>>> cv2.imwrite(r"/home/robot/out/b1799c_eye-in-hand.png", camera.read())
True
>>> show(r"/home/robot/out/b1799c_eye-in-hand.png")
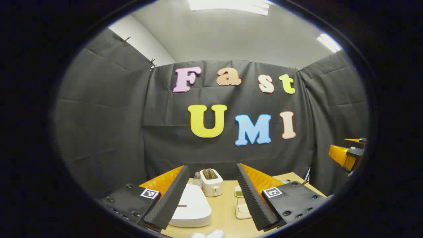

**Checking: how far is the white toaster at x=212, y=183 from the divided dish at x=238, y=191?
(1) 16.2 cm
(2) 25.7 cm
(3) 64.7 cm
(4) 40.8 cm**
2

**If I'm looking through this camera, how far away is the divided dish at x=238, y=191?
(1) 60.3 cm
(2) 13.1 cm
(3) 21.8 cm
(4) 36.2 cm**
1

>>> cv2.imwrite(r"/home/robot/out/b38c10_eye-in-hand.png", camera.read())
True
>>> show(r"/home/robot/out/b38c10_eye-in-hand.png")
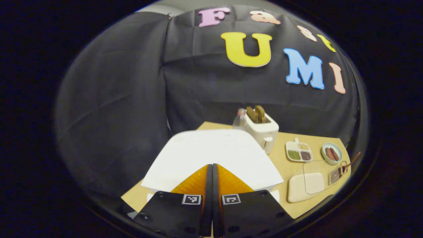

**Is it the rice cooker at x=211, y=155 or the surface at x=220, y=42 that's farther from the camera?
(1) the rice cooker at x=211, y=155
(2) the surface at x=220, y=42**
2

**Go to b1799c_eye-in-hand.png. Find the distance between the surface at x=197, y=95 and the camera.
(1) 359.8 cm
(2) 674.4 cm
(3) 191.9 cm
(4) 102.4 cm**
4

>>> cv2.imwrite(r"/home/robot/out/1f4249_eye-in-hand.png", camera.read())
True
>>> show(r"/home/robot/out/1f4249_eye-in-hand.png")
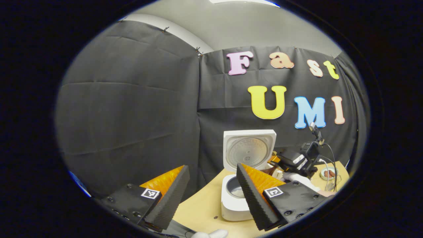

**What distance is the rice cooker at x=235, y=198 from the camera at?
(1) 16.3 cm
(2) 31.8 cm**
2

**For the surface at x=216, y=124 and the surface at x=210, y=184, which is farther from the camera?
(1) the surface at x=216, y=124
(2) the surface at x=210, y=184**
1

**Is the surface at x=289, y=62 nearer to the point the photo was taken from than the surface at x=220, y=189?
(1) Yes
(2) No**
2

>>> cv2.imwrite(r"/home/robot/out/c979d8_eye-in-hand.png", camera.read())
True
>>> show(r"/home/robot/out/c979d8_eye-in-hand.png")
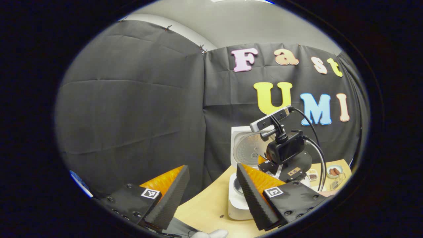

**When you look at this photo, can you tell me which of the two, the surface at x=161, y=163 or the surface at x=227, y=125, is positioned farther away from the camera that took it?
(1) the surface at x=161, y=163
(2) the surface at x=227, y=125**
2

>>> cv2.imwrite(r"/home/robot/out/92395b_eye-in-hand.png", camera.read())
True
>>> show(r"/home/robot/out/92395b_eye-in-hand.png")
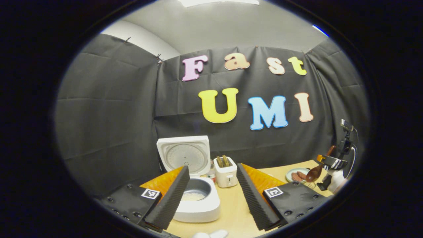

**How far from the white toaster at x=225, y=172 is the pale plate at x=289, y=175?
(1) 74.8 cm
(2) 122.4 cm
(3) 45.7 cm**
3

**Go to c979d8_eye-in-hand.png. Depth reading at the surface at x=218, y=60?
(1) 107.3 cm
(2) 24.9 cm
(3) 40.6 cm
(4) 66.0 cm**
1

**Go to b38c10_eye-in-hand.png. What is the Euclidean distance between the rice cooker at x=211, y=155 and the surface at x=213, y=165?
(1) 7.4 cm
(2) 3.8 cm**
1

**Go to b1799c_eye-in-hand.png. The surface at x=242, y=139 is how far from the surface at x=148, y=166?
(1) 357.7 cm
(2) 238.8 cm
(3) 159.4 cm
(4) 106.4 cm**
4

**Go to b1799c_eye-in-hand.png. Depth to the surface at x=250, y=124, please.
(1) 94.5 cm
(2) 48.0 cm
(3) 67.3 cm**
1

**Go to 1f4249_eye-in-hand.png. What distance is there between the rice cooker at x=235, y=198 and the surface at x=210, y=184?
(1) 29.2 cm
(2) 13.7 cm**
1

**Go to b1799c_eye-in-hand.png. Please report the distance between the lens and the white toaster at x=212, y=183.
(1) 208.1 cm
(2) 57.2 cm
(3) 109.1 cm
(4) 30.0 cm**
2

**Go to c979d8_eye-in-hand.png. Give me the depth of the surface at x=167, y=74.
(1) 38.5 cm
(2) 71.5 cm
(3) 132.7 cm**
2

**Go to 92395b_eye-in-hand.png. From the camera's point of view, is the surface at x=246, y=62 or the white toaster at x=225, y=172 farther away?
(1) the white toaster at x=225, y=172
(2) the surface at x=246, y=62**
2

